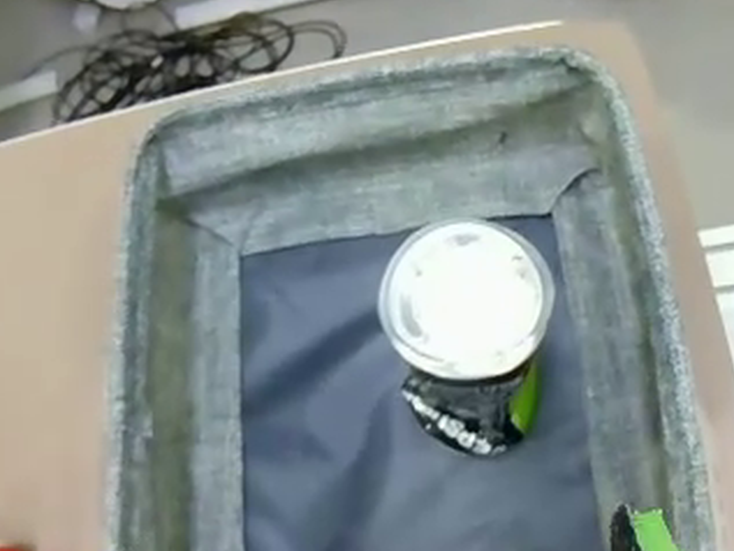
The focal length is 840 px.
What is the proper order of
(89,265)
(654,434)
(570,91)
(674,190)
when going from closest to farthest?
(654,434), (570,91), (674,190), (89,265)

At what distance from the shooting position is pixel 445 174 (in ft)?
1.34

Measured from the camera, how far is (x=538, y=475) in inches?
14.13

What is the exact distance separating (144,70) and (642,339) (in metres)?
1.42

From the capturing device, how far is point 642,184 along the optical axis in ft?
1.05

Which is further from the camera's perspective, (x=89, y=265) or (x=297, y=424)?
(x=89, y=265)

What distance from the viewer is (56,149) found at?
19.59 inches

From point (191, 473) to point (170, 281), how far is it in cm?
9.4

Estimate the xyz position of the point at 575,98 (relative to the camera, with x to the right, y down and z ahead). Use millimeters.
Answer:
(96, -82, 373)

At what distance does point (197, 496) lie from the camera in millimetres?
375

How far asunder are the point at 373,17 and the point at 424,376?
4.606 feet

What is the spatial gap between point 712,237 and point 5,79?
1.56 metres

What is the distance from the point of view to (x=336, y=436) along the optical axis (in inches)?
15.06

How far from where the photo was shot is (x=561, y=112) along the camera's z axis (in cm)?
38.0

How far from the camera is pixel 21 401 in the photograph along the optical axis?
43.0 centimetres

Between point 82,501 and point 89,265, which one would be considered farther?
point 89,265

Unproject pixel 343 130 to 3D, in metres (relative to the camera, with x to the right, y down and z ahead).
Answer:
(-0.011, -0.067, 0.386)

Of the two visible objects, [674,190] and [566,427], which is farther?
[674,190]

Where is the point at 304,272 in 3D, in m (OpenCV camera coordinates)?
(-0.031, -0.002, 0.419)

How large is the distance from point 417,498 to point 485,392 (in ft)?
0.34

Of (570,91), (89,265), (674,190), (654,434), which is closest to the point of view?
(654,434)

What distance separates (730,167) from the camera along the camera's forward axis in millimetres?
1321
